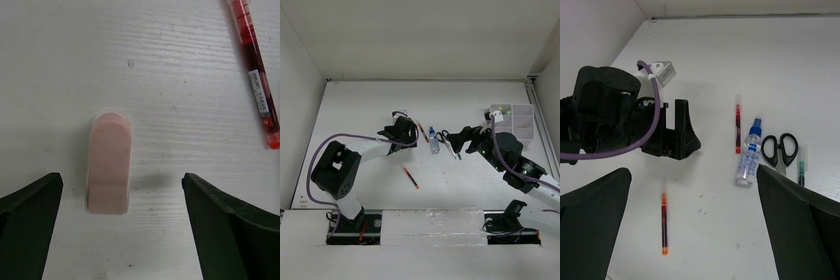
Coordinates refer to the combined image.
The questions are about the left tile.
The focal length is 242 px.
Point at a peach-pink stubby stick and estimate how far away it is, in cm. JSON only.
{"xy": [109, 163], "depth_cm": 13.1}
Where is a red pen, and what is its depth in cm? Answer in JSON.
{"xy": [254, 67], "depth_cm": 15.7}
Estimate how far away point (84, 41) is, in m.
0.150
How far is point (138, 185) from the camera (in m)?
0.171
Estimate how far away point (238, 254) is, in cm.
7.7
